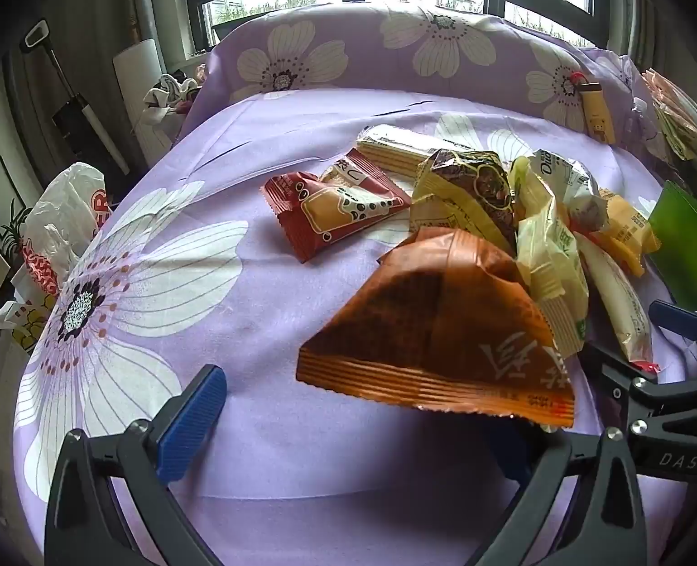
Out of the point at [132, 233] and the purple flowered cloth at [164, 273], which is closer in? The purple flowered cloth at [164, 273]
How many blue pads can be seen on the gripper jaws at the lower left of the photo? Just one
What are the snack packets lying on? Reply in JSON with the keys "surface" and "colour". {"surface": "cloth", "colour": "light purple"}
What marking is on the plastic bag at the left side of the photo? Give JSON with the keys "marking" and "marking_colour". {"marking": "printed design", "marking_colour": "red"}
